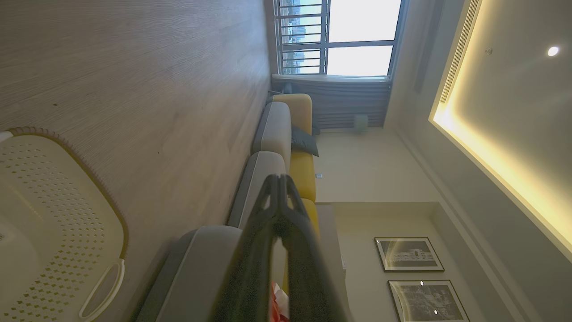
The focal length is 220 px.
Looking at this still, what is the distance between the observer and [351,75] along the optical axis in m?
4.295

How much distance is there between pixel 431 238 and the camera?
2.998m

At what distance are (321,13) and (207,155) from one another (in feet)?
11.797

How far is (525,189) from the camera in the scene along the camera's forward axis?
2.150m

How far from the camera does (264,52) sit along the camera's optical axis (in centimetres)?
315.9

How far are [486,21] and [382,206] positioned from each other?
8.955 ft

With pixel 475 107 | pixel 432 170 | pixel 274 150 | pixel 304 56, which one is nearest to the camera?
pixel 274 150

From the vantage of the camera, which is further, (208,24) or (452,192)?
(452,192)

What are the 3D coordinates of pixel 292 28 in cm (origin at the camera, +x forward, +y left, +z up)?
(374.7, -15.6, 216.2)

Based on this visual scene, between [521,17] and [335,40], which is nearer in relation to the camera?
[521,17]

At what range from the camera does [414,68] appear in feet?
13.086

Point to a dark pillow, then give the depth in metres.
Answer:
[304, 142], 3.115 metres

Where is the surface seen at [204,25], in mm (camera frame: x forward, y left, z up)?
(1184, 433, 706)

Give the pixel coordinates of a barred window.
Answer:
(339, 36)

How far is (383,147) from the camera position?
13.229 feet

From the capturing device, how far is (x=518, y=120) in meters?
2.335

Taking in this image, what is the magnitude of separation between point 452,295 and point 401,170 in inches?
69.64

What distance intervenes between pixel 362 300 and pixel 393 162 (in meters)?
2.224

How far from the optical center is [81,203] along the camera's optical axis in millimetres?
386
